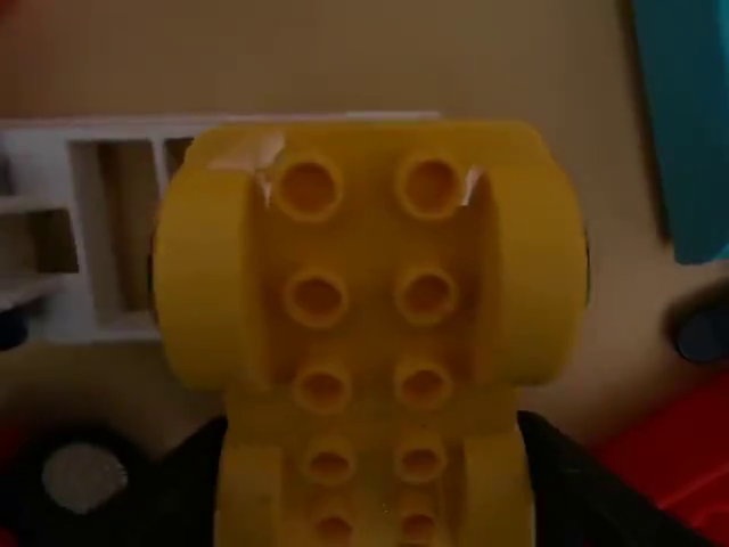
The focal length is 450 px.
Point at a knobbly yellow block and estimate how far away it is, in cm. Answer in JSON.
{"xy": [369, 347], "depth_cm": 6.9}
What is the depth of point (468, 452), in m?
0.07
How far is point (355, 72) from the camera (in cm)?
8.5
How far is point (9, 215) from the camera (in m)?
0.07
